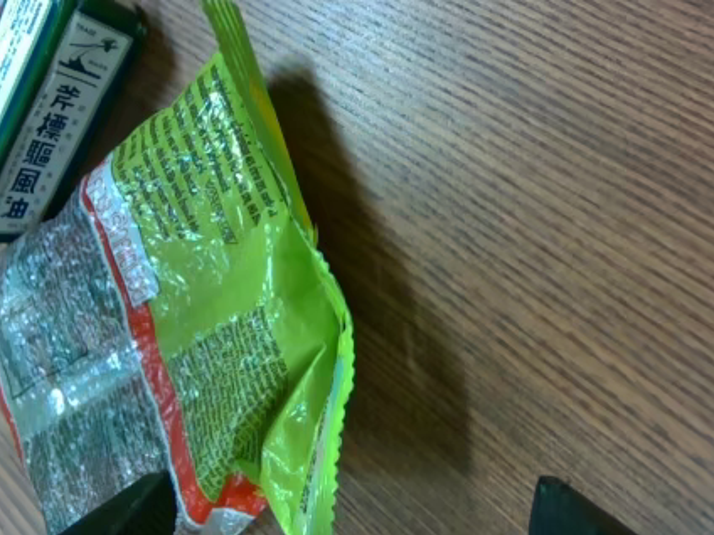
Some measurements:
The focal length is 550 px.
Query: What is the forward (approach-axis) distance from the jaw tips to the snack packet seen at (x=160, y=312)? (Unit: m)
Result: 0.069 meters
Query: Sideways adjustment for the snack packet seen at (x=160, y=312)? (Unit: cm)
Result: left 5.5 centimeters
